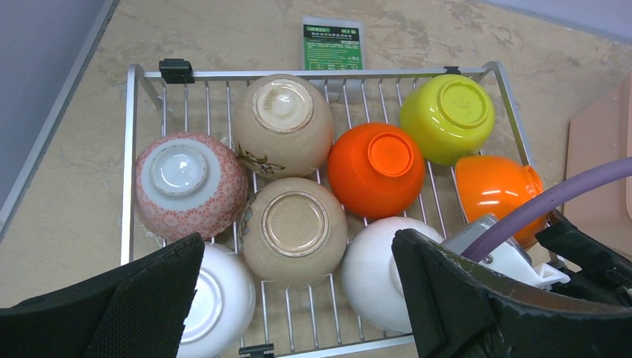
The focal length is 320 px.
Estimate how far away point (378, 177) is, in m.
0.315
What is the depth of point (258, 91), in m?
0.307
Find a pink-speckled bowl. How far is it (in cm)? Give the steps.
Position in the image: (191, 180)
Edges: (136, 187), (247, 184)
Size in pixels = √((247 − 136)² + (187 − 184)²) = 111 px
True size ≈ 9.8 cm
Distance = focal length × true size / size in pixels = 320 × 9.8 / 111 = 28.3 cm
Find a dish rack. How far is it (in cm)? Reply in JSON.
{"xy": [378, 89], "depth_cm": 45.1}
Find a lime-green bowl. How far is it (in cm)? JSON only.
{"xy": [449, 115], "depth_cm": 34.7}
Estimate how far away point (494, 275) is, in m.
0.090
